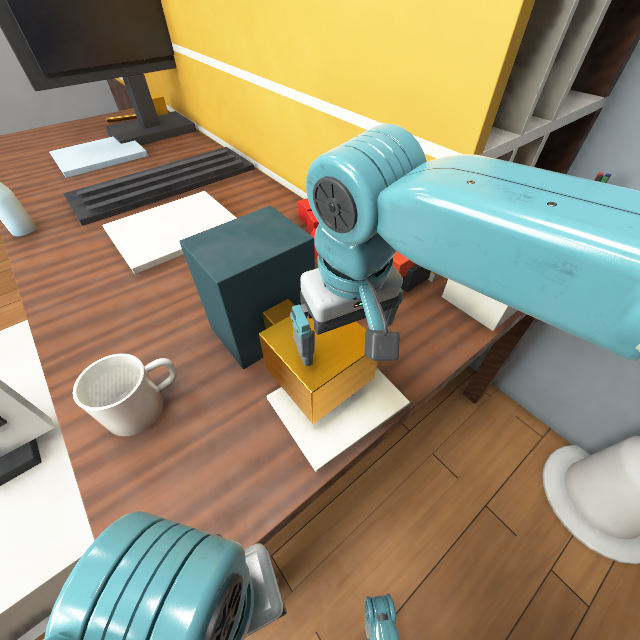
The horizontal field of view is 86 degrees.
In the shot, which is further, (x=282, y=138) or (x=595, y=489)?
(x=595, y=489)

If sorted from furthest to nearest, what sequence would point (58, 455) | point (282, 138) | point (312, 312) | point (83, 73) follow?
point (83, 73) → point (282, 138) → point (58, 455) → point (312, 312)

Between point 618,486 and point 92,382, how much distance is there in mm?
1316

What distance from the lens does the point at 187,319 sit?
0.662 metres

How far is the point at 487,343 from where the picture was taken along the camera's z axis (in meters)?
0.621

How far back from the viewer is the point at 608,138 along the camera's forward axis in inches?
30.77

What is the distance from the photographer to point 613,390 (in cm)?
104.6

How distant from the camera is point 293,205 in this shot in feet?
3.107

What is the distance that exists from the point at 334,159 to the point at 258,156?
956 mm

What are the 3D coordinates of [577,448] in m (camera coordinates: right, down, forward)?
(0.939, 0.469, 1.237)

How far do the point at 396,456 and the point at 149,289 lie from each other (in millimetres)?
995

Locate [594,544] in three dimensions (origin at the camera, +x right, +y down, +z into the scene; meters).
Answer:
(0.842, 0.689, 1.041)

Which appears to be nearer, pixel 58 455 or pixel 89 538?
pixel 89 538

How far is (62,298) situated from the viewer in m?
0.702

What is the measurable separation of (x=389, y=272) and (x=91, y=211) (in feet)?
3.016

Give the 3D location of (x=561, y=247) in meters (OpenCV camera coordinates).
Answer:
(0.109, -0.033, 0.154)

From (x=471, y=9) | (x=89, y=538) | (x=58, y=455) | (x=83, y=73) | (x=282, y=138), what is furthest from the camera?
(x=83, y=73)

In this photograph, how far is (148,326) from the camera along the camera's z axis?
65.0 cm

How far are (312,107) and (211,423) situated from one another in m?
0.700

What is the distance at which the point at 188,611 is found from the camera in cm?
14.3

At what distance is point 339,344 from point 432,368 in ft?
0.718

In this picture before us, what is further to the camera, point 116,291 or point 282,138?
point 282,138

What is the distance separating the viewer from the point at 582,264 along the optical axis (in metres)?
0.151
